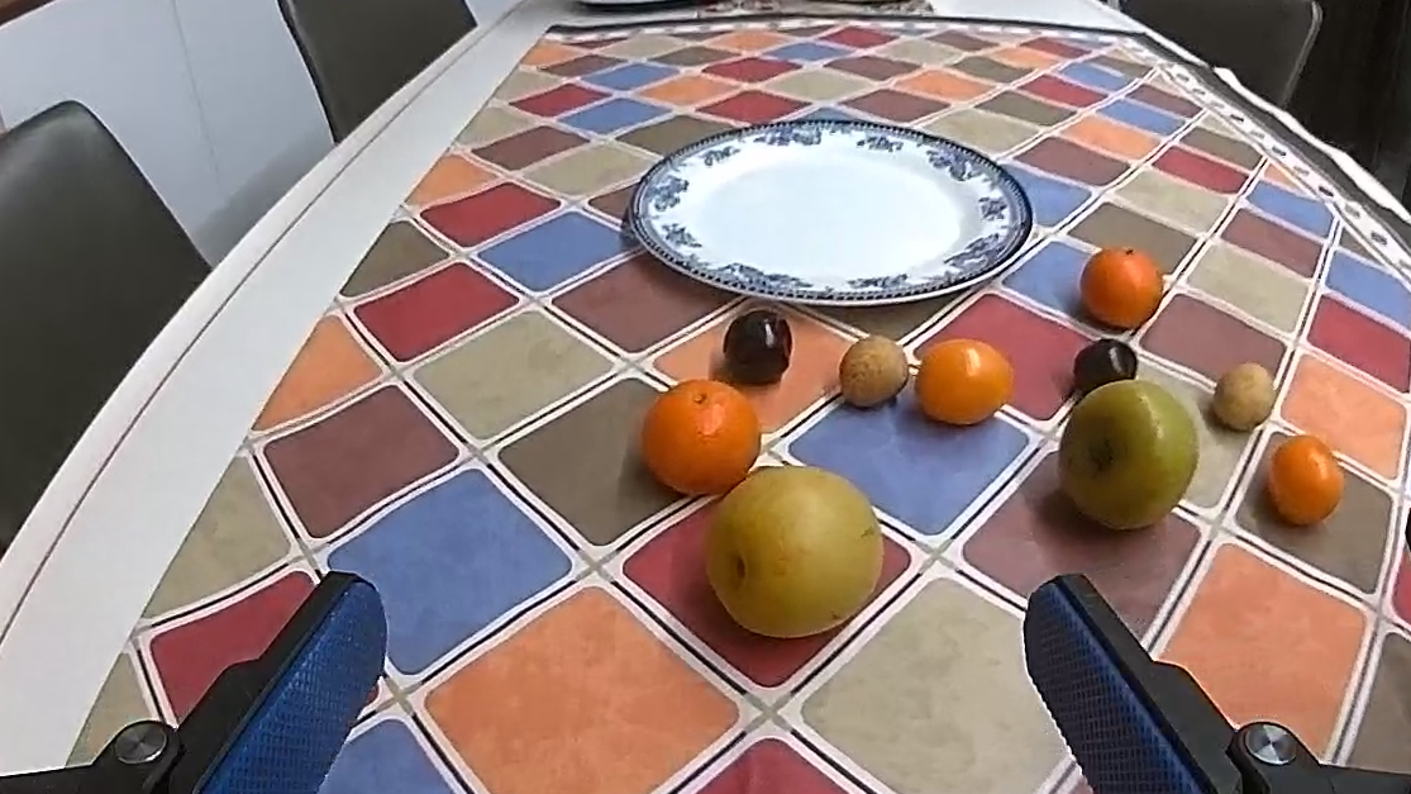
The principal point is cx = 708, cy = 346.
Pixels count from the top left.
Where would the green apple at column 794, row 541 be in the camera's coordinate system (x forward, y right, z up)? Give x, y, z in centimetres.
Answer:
(19.6, 2.3, -4.7)
